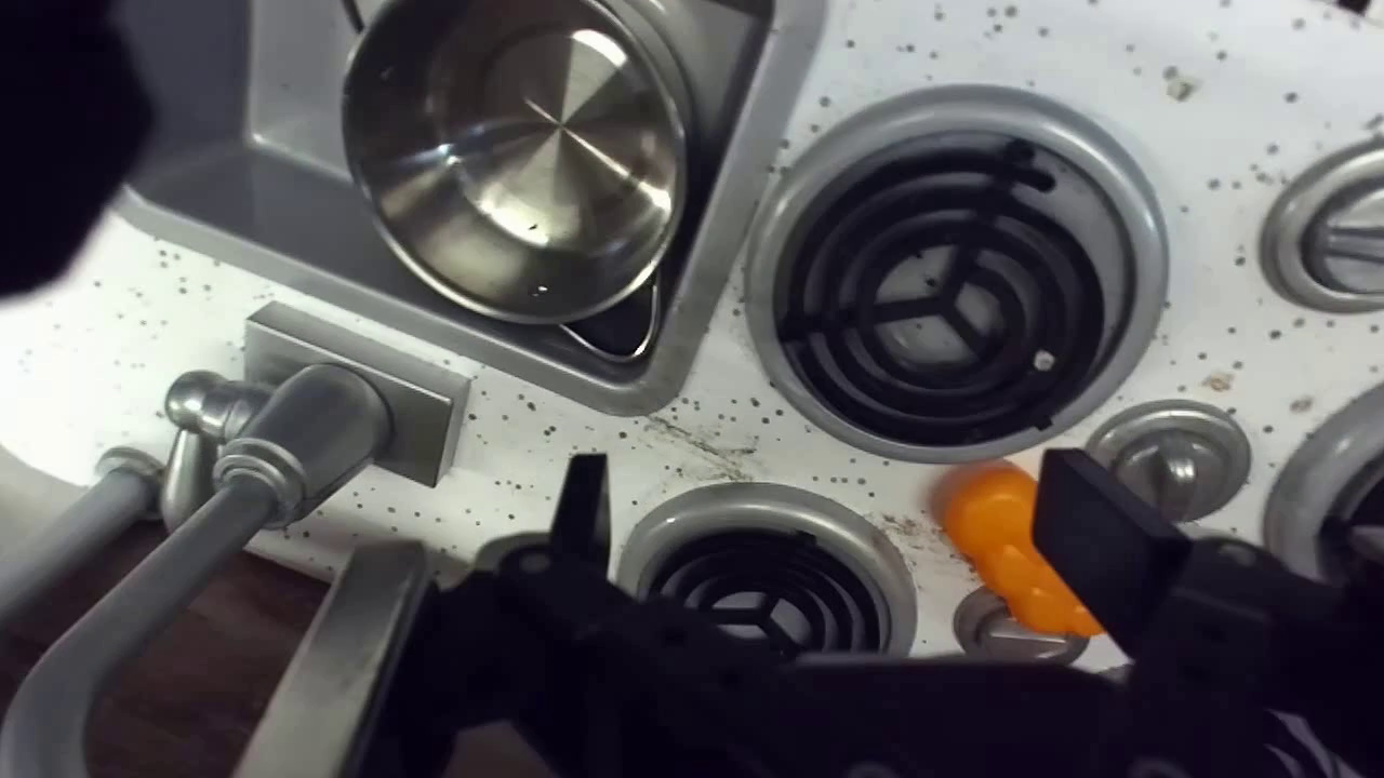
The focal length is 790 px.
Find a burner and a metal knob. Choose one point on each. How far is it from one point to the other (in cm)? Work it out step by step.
Burner: pixel (958, 266), depth: about 25.8 cm
Metal knob: pixel (1170, 444), depth: about 27.5 cm
Gap in the image plane: about 9.9 cm
Depth gap = 27.5 - 25.8 = 1.7 cm
Distance = sqrt(gap in the image plane^2 + depth gap^2) = sqrt(9.9^2 + 1.7^2) = 10.0 cm
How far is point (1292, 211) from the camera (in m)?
0.235
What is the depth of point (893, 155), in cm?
24.8
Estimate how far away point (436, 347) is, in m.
0.332
